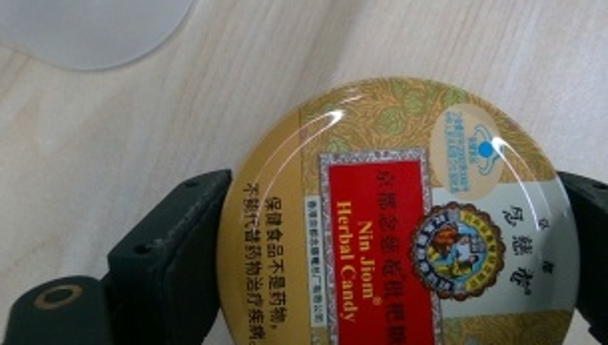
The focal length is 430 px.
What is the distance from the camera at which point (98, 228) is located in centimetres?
12.0

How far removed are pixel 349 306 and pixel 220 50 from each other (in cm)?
8.0

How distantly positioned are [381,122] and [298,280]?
0.106ft

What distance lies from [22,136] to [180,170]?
1.73 inches

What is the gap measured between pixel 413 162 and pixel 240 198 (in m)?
0.033

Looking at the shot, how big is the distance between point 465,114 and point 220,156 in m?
0.067

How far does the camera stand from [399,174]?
77 mm

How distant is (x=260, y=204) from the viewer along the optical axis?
0.264 feet

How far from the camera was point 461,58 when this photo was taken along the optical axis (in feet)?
0.380

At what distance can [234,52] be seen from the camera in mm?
122

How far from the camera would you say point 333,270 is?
77 mm

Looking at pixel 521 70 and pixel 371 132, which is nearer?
pixel 371 132

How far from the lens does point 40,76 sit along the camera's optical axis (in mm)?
126

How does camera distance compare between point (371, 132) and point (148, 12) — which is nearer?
point (371, 132)

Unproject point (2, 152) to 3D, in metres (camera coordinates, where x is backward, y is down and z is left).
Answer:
(-0.125, -0.005, 0.080)

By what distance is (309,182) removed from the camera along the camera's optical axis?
7.9 cm

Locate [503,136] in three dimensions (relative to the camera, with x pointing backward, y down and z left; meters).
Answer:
(-0.076, -0.007, -0.037)

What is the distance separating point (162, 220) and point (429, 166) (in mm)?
48

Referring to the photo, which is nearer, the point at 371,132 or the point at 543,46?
the point at 371,132

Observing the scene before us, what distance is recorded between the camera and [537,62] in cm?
11.4

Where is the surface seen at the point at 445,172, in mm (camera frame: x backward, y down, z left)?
(-76, 0, -26)
